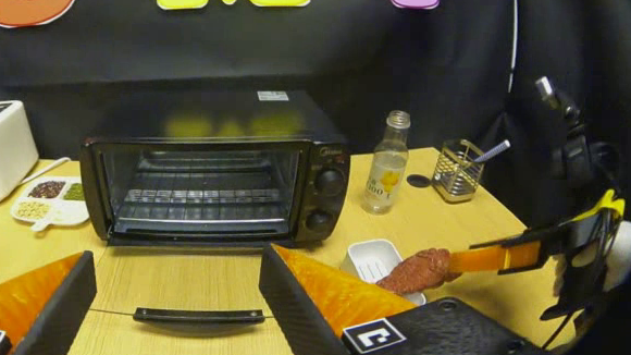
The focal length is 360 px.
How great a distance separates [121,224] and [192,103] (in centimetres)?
23.0

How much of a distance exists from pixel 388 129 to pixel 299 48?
1.089 ft

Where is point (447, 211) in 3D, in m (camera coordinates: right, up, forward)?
(0.250, -0.080, 0.612)

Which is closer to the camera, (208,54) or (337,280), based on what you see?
(337,280)

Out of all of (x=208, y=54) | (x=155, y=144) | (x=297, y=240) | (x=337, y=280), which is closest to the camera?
(x=337, y=280)

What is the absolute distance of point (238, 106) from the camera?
1.602 ft

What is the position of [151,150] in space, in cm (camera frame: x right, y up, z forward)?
(-18.3, 3.1, 35.8)

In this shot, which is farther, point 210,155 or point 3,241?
point 210,155

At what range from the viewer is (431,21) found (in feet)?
2.578

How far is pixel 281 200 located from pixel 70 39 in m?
0.570

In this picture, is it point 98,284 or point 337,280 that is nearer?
point 337,280

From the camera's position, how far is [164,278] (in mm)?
409

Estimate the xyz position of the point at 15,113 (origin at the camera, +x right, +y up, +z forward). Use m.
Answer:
(-0.548, 0.114, 0.457)

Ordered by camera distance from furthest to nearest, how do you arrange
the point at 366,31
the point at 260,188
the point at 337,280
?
1. the point at 366,31
2. the point at 260,188
3. the point at 337,280

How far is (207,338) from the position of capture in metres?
0.346

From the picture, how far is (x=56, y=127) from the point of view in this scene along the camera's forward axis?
608mm

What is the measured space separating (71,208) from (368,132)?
27.57 inches

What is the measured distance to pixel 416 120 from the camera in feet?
3.020

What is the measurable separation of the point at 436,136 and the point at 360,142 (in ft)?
0.856

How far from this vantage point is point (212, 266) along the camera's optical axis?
0.446m

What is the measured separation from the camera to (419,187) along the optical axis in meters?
0.672

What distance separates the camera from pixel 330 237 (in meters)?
0.530

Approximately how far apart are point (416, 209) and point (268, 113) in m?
0.333
